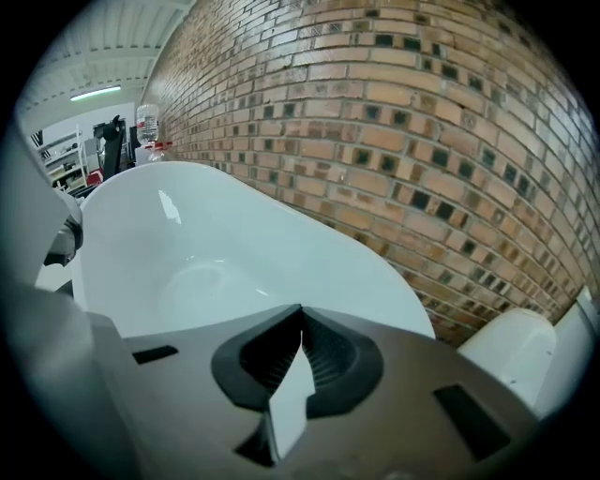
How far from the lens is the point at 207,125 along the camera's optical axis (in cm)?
57.7

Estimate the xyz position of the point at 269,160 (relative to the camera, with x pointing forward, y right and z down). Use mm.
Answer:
(484, -117, -283)

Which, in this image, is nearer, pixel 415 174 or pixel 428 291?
pixel 415 174

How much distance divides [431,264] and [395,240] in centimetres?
14.4

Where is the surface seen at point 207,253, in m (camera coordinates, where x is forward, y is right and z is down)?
(0.699, -0.518, 0.095)

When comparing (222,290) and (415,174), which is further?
(222,290)

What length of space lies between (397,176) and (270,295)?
0.650m

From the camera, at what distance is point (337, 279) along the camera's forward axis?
44.0 cm

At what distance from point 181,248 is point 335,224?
0.801m

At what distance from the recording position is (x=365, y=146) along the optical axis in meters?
0.313

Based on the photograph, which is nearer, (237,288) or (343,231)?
(343,231)

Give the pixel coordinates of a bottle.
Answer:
(146, 123)

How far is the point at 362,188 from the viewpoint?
367 millimetres

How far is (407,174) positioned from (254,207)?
0.526 metres

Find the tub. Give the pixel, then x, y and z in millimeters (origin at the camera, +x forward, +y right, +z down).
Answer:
(235, 235), at (634, -309, -3)

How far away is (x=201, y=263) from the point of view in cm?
68.1

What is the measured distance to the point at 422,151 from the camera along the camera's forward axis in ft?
0.801

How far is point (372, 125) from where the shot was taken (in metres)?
0.277

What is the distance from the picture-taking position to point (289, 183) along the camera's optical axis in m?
0.484
